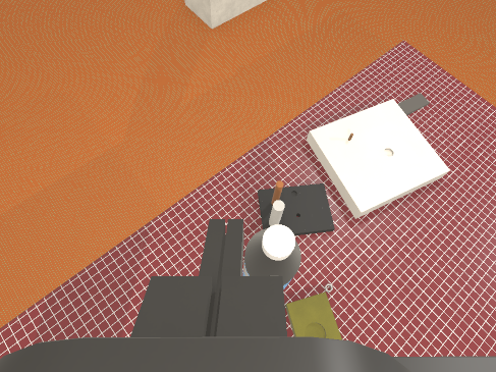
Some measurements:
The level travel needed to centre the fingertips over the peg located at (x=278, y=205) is 0.140 m.
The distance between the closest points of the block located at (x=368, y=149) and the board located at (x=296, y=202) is 0.019 m.
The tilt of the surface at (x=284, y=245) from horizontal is 0 degrees.
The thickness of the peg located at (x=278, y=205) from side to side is 0.015 m.
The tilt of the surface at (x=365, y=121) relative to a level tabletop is 0 degrees.
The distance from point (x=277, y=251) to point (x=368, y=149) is 0.306 m.
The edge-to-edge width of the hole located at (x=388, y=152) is 0.015 m.
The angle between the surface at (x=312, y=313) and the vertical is 90 degrees.
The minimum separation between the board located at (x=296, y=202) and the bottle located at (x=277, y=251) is 0.024 m.
